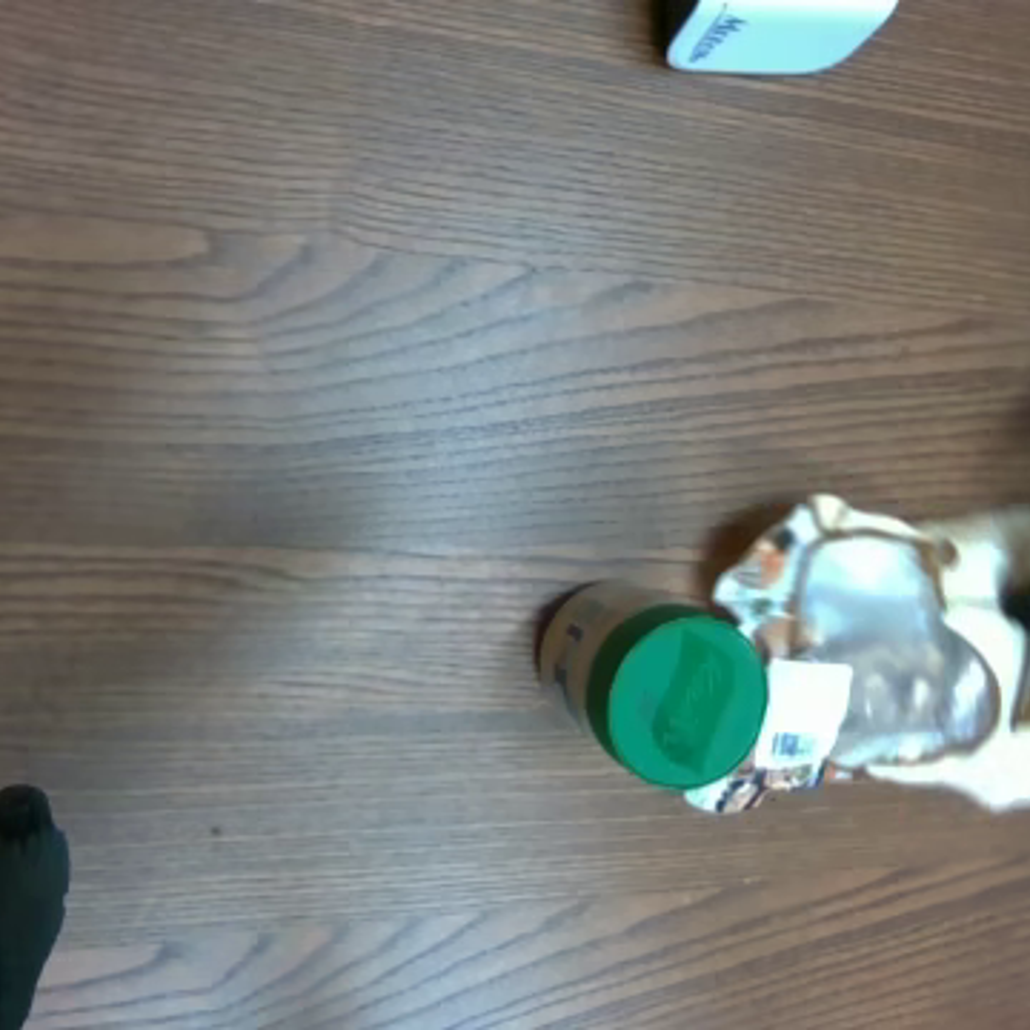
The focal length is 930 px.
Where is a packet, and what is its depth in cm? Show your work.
Position in the image: (916, 696)
Edges: (874, 778), (890, 518)
Apparent span = sqrt((890 - 874)^2 + (778 - 518)^2) = 260 px
Actual span: about 12.9 cm
Depth = focal length * actual span / apparent span = 930 * 12.9 / 260 = 46.1 cm
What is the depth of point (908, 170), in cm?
44.7
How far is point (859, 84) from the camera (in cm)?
43.5
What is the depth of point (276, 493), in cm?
37.3
